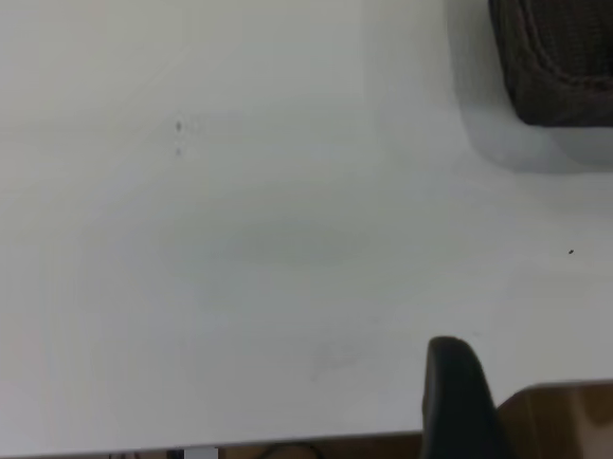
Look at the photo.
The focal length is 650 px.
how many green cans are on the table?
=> none
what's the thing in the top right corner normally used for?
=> holding or storing small items
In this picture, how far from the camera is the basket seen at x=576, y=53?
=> approx. 0.501 m
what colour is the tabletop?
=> white
